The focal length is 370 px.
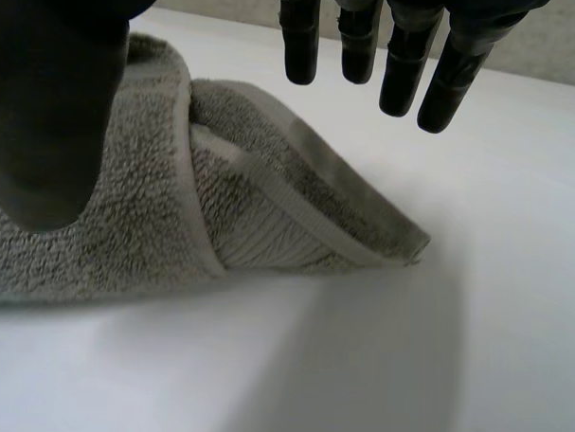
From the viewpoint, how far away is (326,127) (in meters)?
0.317

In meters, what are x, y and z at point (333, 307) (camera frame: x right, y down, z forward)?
(0.019, 0.038, 0.156)

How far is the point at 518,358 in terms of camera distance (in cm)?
14.4

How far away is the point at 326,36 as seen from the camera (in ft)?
2.179

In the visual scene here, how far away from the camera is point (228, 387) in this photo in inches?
4.98

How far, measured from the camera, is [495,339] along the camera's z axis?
0.150 metres

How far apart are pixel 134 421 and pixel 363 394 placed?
7.5 cm

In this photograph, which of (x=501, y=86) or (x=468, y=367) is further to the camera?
(x=501, y=86)

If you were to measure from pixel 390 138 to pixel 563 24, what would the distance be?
1.307ft

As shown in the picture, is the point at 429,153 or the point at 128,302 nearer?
the point at 128,302

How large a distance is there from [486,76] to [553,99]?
99 mm

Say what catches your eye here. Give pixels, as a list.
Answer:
- towel [269, 201]

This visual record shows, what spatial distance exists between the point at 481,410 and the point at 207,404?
91mm

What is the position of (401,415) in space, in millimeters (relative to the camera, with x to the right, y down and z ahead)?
(37, 65, 121)

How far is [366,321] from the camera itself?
0.151 metres

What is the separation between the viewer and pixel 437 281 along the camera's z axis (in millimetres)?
172

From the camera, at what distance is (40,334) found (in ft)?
0.450
